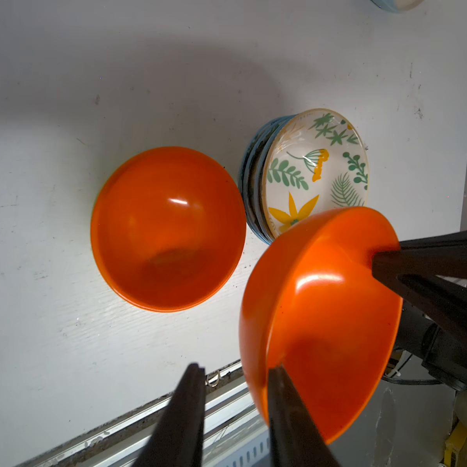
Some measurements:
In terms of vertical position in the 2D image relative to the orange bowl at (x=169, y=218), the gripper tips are further down.
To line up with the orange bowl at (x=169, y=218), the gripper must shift left.
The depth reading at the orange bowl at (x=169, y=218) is 23.1cm.
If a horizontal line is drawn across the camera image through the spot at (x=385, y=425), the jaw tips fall above it.
